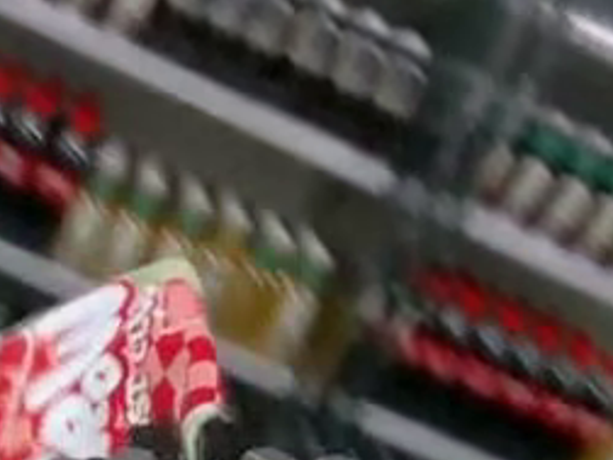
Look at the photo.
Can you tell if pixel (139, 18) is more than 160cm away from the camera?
No
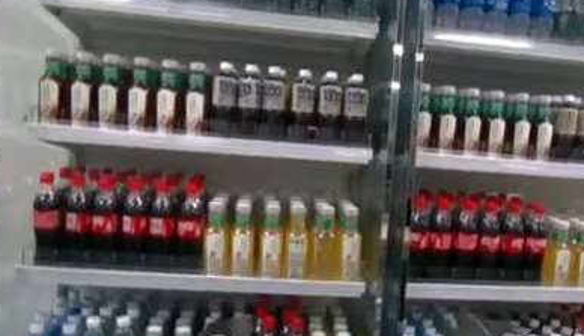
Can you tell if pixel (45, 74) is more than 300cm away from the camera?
No
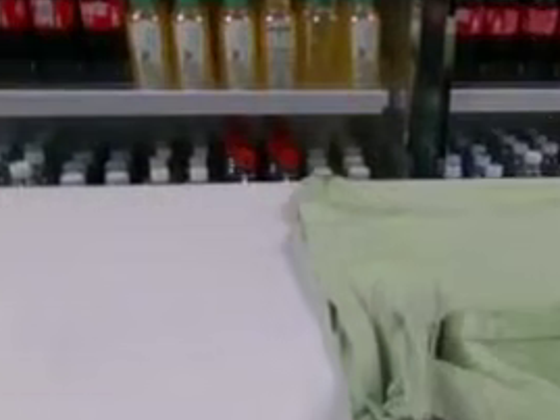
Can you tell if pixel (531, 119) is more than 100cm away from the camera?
Yes
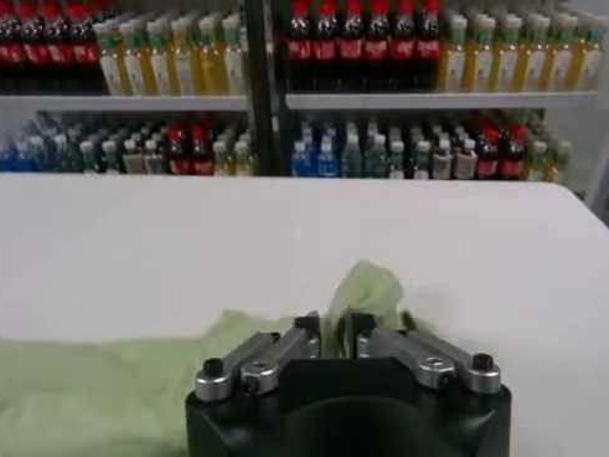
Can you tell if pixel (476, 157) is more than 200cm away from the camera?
No
